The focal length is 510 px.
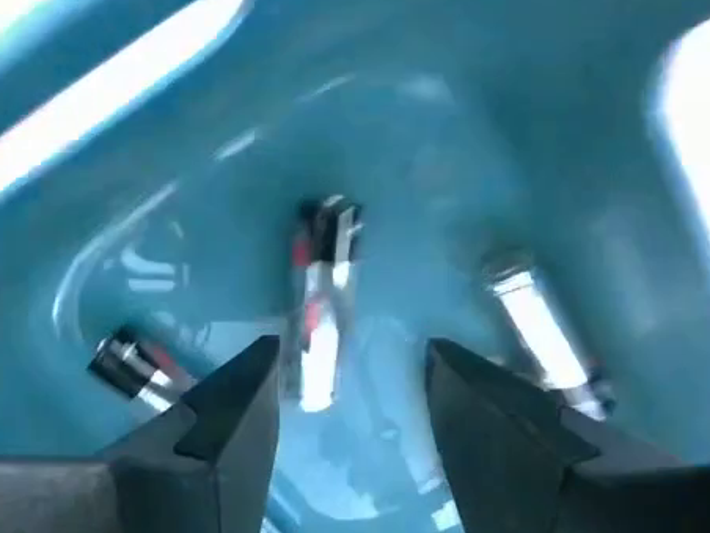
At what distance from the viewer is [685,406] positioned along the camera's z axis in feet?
0.517

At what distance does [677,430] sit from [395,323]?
0.096 m

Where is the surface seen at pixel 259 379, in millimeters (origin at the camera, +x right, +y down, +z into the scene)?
(-16, 18, 81)

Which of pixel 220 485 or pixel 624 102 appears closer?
pixel 220 485

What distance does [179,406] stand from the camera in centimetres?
7.1

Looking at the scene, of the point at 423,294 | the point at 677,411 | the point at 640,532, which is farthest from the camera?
the point at 677,411

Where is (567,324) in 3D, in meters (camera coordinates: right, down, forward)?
(0.057, 0.016, 0.143)

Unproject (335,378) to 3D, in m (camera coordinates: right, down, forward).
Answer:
(-0.005, 0.029, 0.134)

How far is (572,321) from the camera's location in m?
0.144

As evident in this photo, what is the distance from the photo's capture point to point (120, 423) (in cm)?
12.8

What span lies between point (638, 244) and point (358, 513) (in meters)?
0.108

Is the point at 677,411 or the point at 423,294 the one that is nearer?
the point at 423,294

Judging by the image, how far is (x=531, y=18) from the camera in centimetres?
11.8

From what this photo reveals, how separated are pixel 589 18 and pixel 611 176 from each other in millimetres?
38

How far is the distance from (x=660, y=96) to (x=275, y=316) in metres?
0.107

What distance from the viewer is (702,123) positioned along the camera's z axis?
133 mm

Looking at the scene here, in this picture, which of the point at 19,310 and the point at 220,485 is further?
the point at 19,310

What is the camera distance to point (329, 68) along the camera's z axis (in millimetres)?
113

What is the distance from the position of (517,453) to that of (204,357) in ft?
0.274

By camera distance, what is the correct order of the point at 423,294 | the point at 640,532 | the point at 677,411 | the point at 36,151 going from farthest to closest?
the point at 677,411 → the point at 423,294 → the point at 36,151 → the point at 640,532

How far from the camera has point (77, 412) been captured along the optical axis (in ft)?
0.413

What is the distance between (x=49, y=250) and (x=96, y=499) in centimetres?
10.0

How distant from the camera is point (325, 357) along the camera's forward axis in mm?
127
